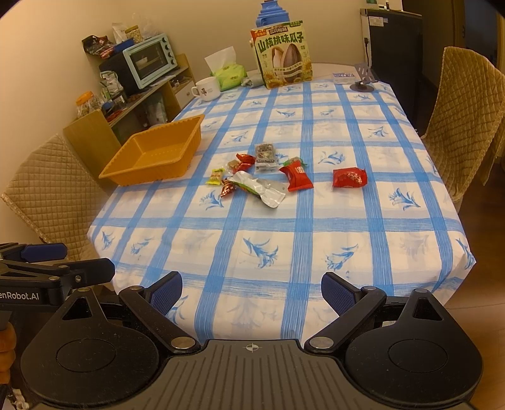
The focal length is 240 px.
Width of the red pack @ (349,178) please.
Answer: 1.4 inches.
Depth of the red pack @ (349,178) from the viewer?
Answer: 15.0 inches.
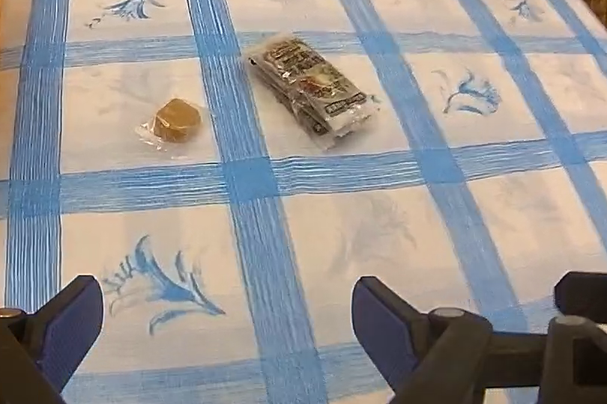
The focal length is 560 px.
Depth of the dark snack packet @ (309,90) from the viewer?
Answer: 13.0 inches.
